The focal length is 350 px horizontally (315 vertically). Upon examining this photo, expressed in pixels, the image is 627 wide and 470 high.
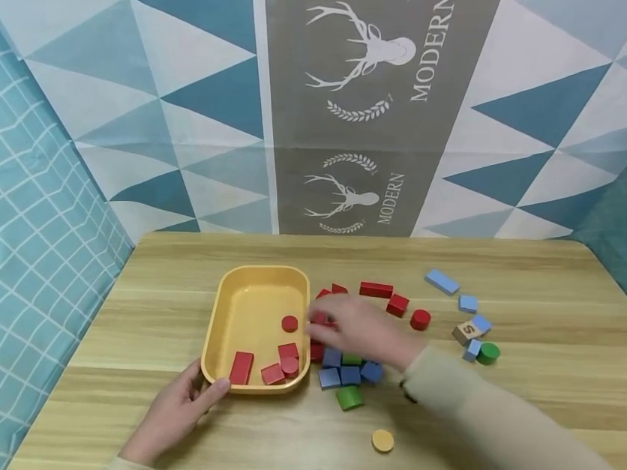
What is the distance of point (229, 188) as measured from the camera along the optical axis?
0.69m

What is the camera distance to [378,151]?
628mm

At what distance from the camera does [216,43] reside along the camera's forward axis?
48.9 centimetres

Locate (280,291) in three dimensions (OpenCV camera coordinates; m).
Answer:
(-0.063, 0.116, 0.648)

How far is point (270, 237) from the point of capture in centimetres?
79.8

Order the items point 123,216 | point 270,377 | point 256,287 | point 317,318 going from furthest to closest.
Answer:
point 123,216, point 256,287, point 270,377, point 317,318

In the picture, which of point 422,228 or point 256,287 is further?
point 422,228

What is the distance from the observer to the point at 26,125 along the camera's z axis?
0.50 metres

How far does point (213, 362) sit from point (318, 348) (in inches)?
6.86

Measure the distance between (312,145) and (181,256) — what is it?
1.294 ft

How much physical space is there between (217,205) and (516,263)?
0.64 metres

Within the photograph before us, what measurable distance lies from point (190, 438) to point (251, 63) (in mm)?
608

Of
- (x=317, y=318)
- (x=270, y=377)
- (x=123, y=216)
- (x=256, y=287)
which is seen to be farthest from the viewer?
(x=123, y=216)

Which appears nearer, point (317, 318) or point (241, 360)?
point (317, 318)

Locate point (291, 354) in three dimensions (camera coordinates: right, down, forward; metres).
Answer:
(-0.038, 0.218, 0.576)

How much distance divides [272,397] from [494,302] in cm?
44.1

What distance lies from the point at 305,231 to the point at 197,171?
0.906 feet

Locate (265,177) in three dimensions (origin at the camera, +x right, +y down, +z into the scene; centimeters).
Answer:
(-9.5, -12.5, 68.0)

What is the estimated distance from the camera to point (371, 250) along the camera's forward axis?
30.31 inches

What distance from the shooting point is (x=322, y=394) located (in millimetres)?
545

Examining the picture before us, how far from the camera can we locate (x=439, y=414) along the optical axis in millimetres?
405

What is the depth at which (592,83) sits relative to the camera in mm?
527

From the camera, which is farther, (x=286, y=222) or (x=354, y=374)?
(x=286, y=222)
